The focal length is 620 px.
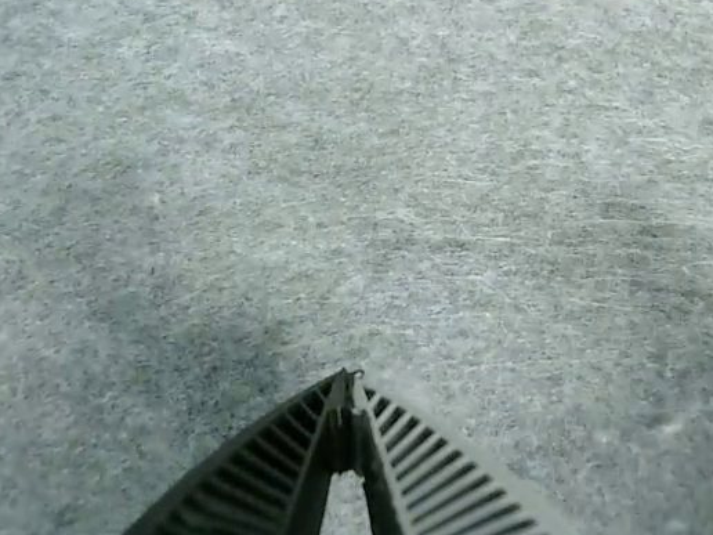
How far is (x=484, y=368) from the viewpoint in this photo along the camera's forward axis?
0.642ft

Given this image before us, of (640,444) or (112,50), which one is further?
(112,50)

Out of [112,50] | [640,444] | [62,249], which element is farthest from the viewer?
[112,50]

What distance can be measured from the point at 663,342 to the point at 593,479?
5.3 centimetres

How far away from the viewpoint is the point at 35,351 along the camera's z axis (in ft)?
0.673

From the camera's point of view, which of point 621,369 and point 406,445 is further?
point 621,369

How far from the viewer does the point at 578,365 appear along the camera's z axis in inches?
7.67

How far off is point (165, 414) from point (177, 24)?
0.179 metres

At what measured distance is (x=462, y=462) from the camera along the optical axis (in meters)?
0.098

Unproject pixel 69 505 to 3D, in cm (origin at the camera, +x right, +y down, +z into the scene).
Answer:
(-8.1, 6.7, 17.9)

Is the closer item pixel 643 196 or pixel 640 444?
pixel 640 444

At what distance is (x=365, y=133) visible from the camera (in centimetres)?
24.9

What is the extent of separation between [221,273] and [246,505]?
0.439 feet

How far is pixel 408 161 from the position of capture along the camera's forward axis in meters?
0.241

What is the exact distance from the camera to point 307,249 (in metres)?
0.222

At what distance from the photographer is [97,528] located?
0.176 m

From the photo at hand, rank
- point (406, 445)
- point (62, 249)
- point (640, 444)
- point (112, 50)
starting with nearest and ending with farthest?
1. point (406, 445)
2. point (640, 444)
3. point (62, 249)
4. point (112, 50)

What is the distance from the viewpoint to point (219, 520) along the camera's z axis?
0.089m

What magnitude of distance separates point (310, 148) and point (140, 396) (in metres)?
0.111

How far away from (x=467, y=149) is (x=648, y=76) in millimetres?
88

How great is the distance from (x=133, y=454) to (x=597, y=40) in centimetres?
24.5

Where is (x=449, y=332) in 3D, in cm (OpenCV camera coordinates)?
(3.1, 2.1, 20.3)

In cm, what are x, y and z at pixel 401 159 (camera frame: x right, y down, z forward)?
(1.7, -4.2, 24.1)
